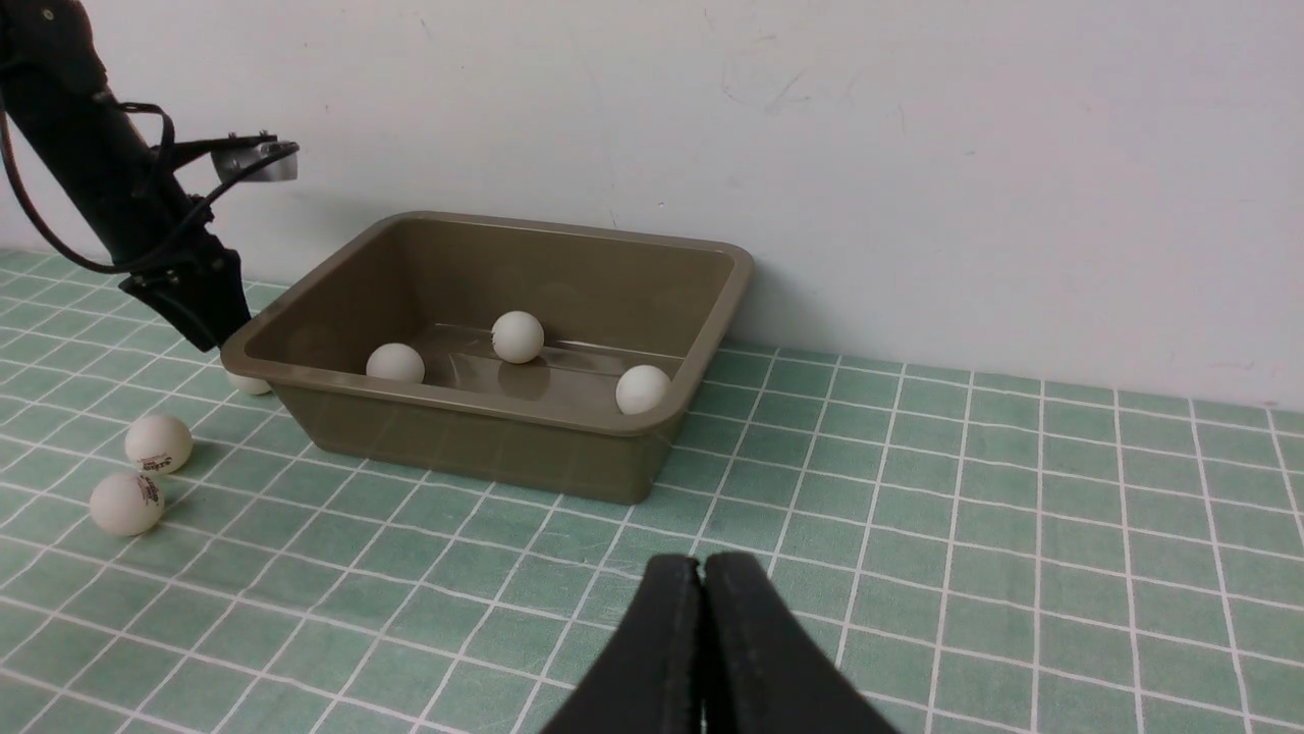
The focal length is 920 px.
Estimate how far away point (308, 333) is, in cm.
65.8
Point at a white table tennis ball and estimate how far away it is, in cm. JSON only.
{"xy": [124, 497], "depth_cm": 57.3}
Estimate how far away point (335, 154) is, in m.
0.768
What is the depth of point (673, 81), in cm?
64.2
